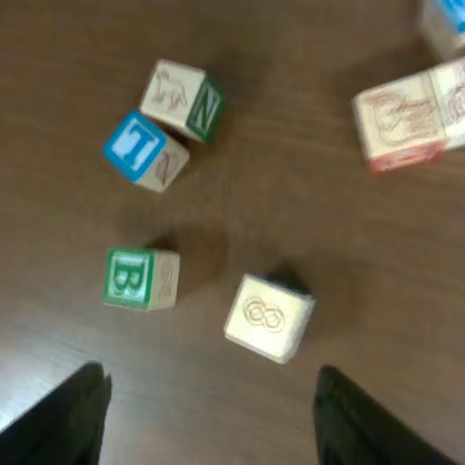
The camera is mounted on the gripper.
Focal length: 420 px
lateral correction for the tan cube at (270, 311) = Right
the tan cube at (270, 311) approach depth from the jaw tips = 87 millimetres
